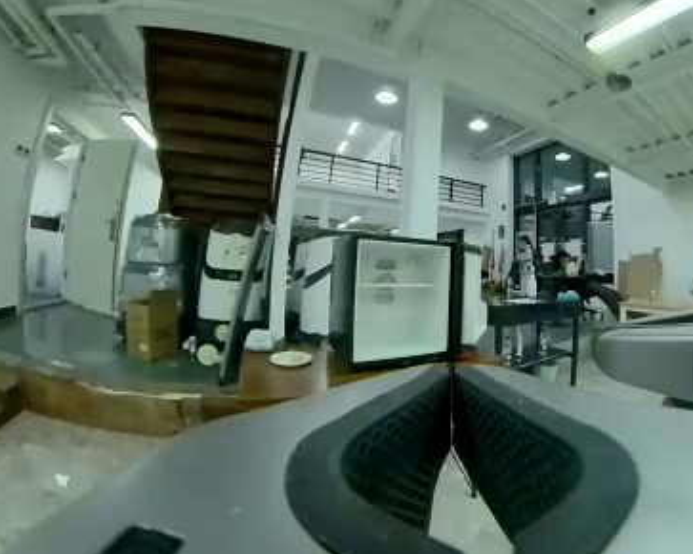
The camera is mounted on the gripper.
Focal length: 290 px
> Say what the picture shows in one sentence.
A gripper is pointed towards a small open fridge in a large white room with a staircase and an upper balcony.
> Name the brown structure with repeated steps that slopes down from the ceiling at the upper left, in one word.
Staircase
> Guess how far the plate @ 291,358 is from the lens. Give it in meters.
It's roughly 1.51 meters from the lens.
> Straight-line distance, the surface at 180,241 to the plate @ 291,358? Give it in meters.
2.75 meters
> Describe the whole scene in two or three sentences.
A wide-angle view shows a bright indoor workspace with white walls, a dark staircase overhead and a railed upper level. A small open fridge with an empty-looking white interior stands in the middle on a brown surface, with a pale round plate to its left. Grey and black gripper parts fill the foreground, while a cardboard box, white and black machines and a dark table are farther back.
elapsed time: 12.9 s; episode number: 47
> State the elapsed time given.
12.9 s
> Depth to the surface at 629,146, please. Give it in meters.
Its depth is about 3.24 meters.
